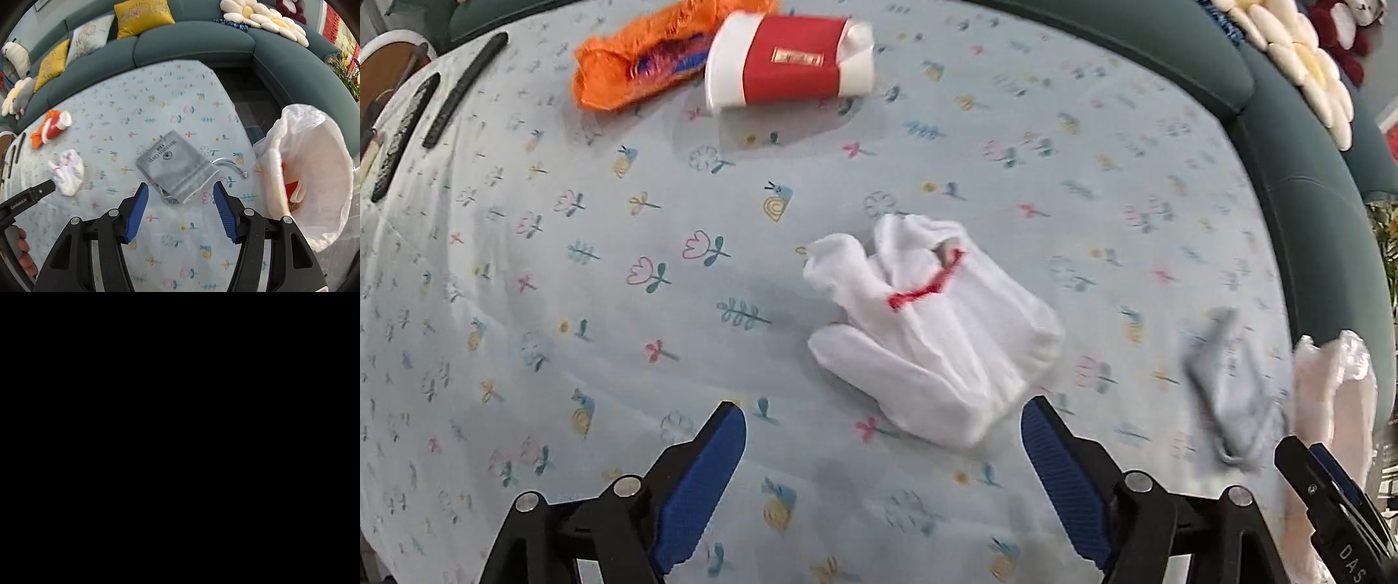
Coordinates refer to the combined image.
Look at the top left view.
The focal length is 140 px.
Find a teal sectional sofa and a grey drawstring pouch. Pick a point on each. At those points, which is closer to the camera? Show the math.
Teal sectional sofa: at (191, 45), depth ≈ 56.1 cm
Grey drawstring pouch: at (178, 166), depth ≈ 19.3 cm
Comparison: 19.3 < 56.1
Answer: grey drawstring pouch
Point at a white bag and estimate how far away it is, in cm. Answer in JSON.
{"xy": [67, 172], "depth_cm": 19.2}
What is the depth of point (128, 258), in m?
0.138
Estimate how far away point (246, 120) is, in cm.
73.9
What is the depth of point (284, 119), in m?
0.166
